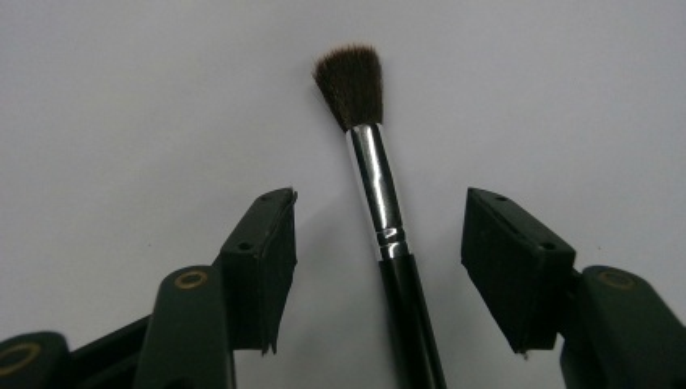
[request] Length of the straight line joining pixel (334, 185) and pixel (162, 120), in cm?
[reply] Approx. 7.3 cm
[request] Which is closer to where the photo was taken from, the black-handled makeup brush at (376, 187) or pixel (434, 17)?
[reply] The black-handled makeup brush at (376, 187)
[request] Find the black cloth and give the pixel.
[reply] No black cloth in this image
